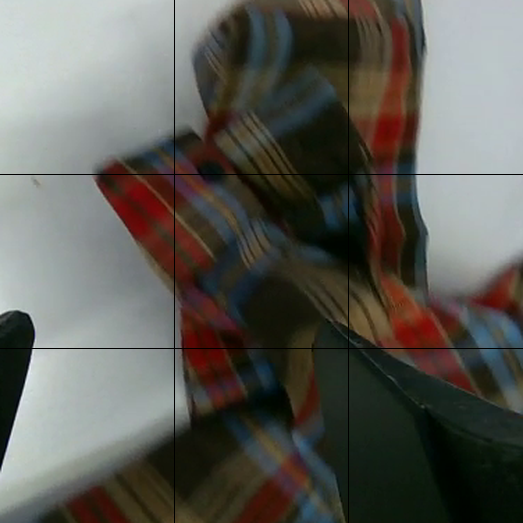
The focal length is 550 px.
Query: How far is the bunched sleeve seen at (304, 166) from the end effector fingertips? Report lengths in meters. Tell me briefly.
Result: 0.126 m from the fingertips.
